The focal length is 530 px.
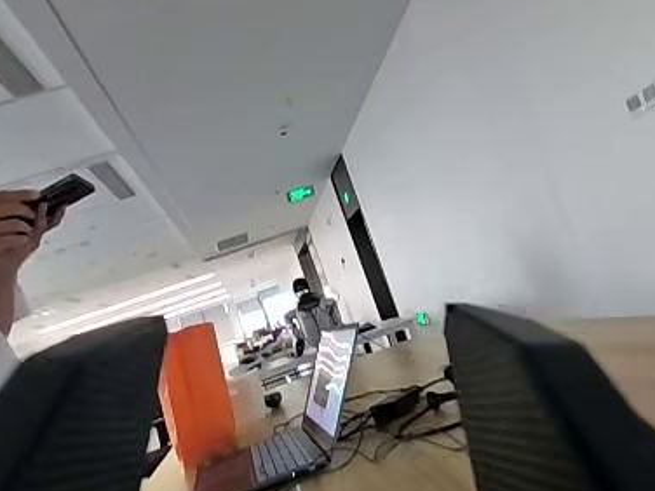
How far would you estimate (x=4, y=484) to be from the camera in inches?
2.05

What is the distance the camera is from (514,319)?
88 millimetres

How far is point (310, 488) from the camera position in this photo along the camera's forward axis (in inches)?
29.61

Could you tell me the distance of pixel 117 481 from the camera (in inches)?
2.86

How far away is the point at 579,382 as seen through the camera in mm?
74

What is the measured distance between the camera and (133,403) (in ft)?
0.261

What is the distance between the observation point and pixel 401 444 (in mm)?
867
